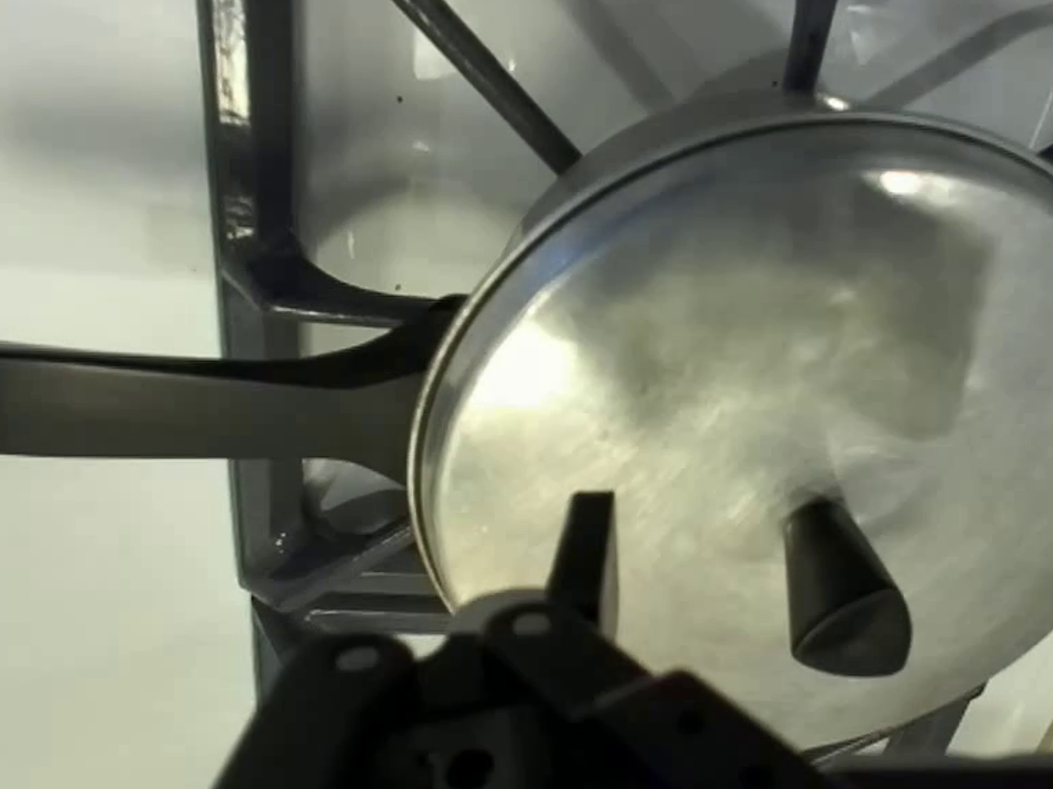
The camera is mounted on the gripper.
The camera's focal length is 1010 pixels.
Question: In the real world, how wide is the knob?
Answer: Approximately 0.021m.

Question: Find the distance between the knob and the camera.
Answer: Approximately 0.183m.

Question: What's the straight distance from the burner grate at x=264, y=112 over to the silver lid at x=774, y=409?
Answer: Approximately 0.147m.

